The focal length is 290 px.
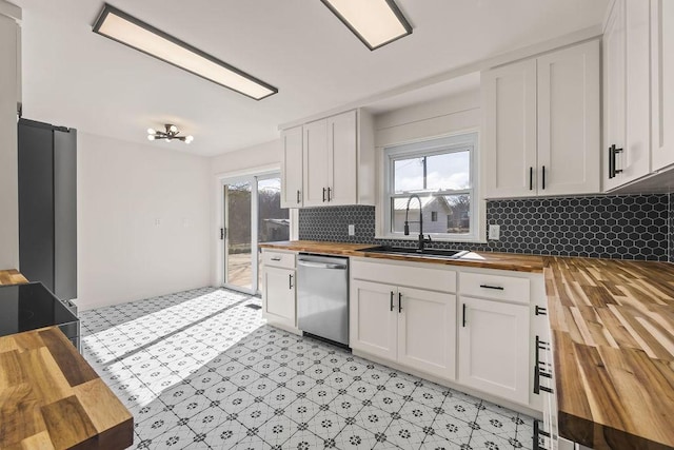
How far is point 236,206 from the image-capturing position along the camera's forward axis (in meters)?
5.06

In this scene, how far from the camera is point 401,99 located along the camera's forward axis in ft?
8.89

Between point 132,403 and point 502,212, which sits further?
point 502,212

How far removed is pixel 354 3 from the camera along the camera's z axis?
159cm

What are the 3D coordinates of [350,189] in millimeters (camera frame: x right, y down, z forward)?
(133, -363, 2904)

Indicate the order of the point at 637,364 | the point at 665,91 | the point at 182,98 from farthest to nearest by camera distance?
1. the point at 182,98
2. the point at 665,91
3. the point at 637,364

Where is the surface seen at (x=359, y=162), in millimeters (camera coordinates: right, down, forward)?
(226, -621, 2867)

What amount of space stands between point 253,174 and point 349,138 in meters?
2.26

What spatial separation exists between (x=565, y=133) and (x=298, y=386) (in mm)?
2517

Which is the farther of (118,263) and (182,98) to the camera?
(118,263)

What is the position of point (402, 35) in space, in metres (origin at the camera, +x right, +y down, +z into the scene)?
(0.43, -1.22, 1.85)

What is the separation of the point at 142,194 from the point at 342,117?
3.41 m

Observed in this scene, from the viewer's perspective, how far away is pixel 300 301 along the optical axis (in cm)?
290

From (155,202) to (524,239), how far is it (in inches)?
194

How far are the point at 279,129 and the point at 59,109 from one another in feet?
7.36

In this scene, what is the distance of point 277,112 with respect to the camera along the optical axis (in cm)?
316

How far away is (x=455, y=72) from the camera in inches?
89.8

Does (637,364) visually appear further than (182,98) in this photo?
No

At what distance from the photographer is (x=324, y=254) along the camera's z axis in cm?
270

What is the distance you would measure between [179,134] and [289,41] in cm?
266

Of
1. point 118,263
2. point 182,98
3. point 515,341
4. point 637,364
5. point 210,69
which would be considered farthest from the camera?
point 118,263

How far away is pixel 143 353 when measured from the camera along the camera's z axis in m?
2.61

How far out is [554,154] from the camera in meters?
1.90
